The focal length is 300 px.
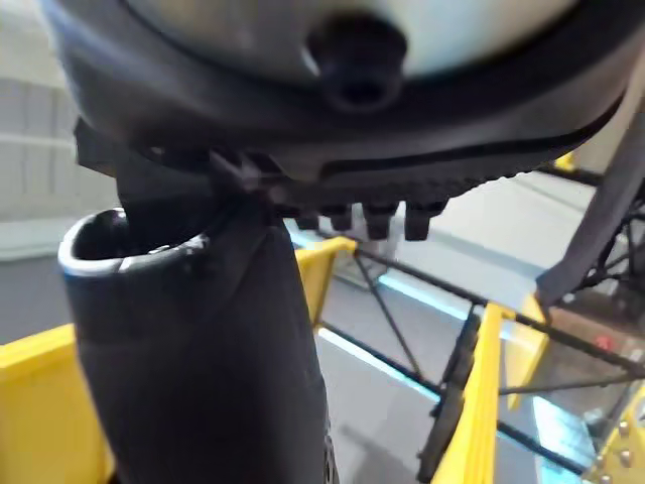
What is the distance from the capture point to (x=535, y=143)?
2.40 inches

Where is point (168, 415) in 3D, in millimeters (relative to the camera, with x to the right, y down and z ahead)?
(-33, 35, 63)

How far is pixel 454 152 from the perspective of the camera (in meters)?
0.06

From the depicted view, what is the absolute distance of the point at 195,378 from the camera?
0.206 ft

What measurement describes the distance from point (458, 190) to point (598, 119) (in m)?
0.03

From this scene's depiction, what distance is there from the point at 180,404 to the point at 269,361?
0.02m

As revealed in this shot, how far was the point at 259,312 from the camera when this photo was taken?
0.07 m

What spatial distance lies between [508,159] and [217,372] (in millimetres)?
77

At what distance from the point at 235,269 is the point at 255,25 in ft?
0.14

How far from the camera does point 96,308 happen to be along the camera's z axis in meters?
0.06

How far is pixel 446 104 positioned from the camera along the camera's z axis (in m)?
0.05

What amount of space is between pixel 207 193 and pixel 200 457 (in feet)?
0.19

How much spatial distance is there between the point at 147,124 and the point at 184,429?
61 millimetres

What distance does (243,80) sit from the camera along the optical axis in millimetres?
48

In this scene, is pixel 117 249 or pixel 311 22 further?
pixel 117 249

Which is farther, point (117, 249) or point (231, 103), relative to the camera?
point (117, 249)

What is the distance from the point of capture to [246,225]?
66 mm

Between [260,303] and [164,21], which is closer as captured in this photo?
[164,21]

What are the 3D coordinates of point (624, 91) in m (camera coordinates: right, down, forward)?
(0.066, -0.035, 0.066)

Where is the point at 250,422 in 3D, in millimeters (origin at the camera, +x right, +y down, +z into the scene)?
(-18, 41, 70)

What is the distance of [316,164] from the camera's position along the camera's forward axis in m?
0.07
